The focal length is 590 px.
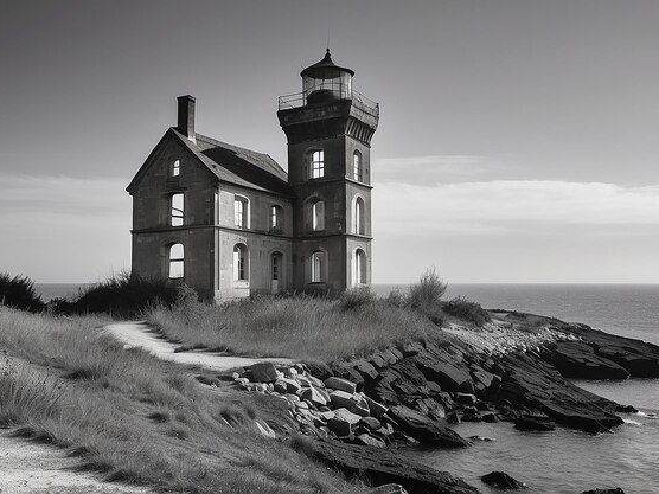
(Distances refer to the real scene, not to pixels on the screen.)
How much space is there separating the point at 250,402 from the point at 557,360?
2123 centimetres

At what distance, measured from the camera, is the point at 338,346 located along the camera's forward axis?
1640cm

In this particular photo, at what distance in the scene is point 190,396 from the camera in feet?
33.9

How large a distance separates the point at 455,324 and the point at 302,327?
1205 cm

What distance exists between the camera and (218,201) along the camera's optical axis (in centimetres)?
2611

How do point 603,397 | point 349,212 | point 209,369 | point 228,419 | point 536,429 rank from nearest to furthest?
1. point 228,419
2. point 209,369
3. point 536,429
4. point 603,397
5. point 349,212

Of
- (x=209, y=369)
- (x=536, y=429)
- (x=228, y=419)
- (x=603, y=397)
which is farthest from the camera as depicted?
(x=603, y=397)

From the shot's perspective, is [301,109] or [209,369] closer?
[209,369]

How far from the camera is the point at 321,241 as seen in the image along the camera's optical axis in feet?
98.5

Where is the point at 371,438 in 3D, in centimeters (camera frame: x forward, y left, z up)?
(1203, -86, -394)

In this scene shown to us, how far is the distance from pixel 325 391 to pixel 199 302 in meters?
12.8

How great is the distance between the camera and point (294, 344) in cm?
1636

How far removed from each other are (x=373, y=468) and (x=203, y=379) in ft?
14.2

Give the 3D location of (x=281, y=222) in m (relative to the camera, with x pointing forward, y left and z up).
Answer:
(30.48, 2.49, 1.29)

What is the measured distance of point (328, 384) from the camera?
13901 mm

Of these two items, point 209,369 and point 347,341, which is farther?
point 347,341

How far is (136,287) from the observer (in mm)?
24775

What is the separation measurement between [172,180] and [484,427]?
1847cm

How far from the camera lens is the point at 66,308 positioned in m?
24.1

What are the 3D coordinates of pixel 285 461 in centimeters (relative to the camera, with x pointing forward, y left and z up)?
(841, 64, -307)

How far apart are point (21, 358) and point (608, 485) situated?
1167cm

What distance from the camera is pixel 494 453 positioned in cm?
1334

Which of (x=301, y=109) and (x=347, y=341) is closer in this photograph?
(x=347, y=341)
